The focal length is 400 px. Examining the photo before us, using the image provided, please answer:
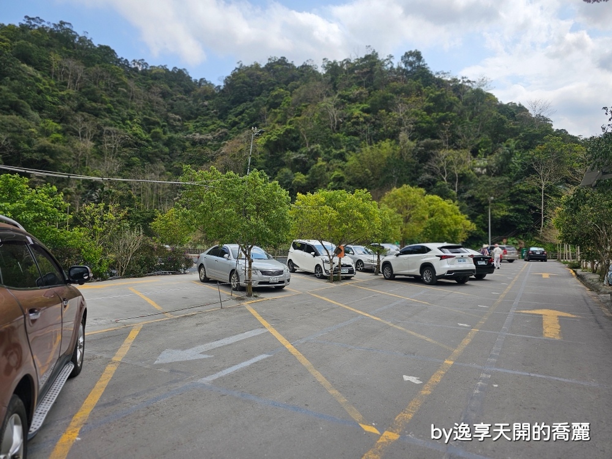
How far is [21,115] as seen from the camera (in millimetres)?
44375

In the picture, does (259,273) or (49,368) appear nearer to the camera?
(49,368)

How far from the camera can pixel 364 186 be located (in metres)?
58.1

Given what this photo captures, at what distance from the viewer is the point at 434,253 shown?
1650cm

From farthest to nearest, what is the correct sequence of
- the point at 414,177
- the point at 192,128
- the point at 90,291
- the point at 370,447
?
1. the point at 192,128
2. the point at 414,177
3. the point at 90,291
4. the point at 370,447

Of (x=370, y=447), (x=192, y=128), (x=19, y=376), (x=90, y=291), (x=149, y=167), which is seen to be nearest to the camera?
(x=19, y=376)

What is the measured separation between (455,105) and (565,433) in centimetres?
7985

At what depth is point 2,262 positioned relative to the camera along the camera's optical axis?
2.98 meters

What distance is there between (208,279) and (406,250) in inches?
347

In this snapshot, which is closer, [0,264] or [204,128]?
[0,264]

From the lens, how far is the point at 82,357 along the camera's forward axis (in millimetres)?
5223

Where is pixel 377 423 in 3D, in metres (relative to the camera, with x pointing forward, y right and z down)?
(3.73, 0.67, 1.83)

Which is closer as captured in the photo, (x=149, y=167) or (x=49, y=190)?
(x=49, y=190)

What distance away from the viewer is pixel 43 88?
5103cm

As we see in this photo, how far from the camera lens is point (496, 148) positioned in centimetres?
6838

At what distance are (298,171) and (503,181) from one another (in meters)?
31.2

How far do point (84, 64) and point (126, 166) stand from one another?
2731cm

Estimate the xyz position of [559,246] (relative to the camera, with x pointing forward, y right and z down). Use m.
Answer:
(44.31, 28.30, 1.95)

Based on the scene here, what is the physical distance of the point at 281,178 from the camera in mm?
60156

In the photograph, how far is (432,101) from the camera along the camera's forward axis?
7350cm

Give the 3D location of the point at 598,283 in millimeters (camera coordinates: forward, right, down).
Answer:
(16484, 12155, 2248)

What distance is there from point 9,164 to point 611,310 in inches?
1786

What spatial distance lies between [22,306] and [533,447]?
4.20 metres
